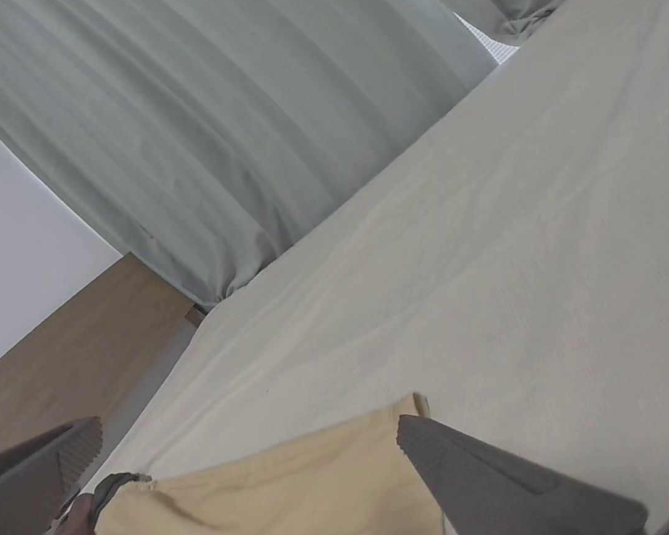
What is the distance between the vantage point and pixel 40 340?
2.536 feet

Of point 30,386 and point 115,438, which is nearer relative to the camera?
point 30,386

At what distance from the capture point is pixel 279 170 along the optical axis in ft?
3.375

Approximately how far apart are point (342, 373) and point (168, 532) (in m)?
0.262

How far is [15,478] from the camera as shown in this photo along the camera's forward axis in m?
0.036

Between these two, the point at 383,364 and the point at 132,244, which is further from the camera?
the point at 132,244

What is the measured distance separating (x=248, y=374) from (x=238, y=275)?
78.2 cm

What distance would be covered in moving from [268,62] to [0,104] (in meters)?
1.367

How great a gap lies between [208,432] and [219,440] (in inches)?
2.19

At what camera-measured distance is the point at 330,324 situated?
1.519 feet

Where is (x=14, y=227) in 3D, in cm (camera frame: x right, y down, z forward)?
(-133.1, -17.2, 91.3)

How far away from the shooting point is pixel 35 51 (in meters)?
0.776

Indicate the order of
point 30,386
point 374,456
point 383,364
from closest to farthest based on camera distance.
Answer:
point 374,456, point 383,364, point 30,386

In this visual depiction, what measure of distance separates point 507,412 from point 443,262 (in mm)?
203

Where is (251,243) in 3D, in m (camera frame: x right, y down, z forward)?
(-0.302, -0.088, 1.159)

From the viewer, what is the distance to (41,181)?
1102 mm

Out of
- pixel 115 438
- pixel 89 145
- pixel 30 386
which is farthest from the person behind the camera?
pixel 89 145

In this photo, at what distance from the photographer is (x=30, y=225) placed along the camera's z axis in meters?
0.979

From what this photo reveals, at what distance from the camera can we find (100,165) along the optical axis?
106.0cm

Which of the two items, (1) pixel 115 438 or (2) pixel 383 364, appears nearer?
(2) pixel 383 364

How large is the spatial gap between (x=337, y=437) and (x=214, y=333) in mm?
810

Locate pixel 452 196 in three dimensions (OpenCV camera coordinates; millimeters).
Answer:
(174, -100, 467)

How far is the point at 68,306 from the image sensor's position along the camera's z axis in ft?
2.986
